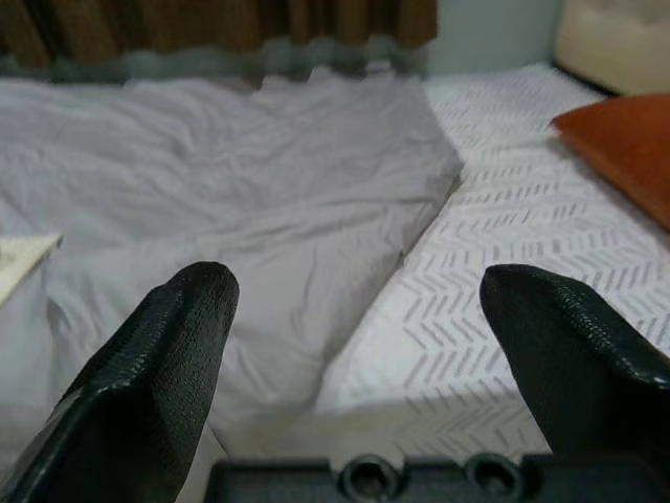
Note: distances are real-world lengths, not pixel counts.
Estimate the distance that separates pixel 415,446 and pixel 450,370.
3.7 inches
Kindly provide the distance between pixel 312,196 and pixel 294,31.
22.0 inches
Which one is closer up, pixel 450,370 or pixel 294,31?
Pixel 450,370
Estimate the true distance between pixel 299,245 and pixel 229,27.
27.0 inches
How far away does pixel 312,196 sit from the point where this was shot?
26.0 inches
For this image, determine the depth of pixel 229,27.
37.5 inches
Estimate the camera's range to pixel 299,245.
20.4 inches
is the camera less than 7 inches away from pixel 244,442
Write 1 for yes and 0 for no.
0
